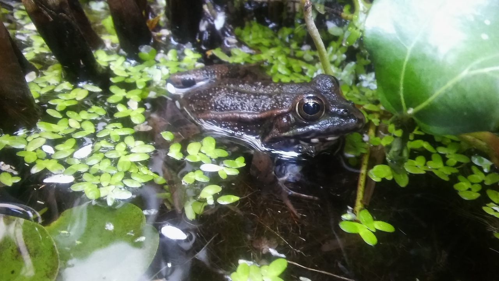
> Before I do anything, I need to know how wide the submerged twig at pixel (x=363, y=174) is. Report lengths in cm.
0.2 centimetres
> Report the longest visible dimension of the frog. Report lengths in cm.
6.6 centimetres
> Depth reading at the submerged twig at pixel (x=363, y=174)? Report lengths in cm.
10.2 centimetres
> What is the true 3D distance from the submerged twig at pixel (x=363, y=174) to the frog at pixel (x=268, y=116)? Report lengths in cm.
3.5 centimetres
